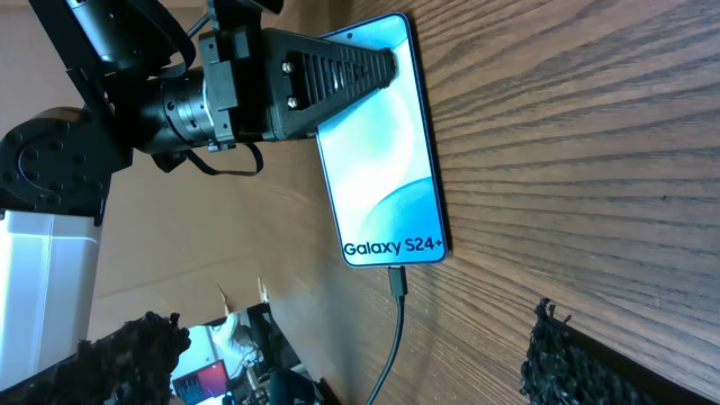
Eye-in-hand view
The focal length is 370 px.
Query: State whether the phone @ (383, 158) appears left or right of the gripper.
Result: Right.
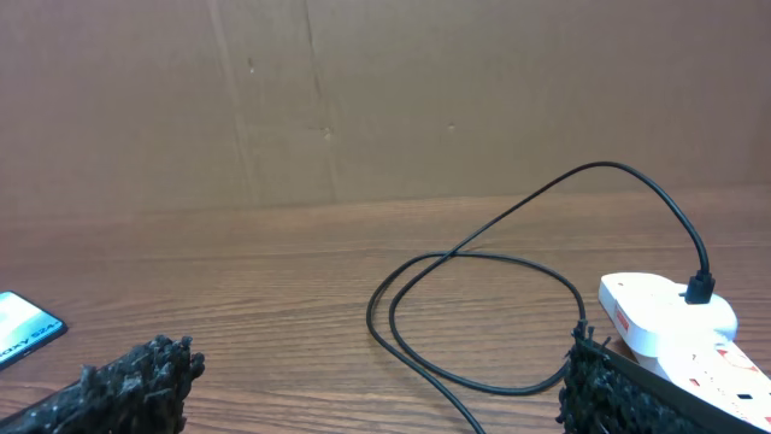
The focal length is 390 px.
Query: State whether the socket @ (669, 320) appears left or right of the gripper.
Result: Right.
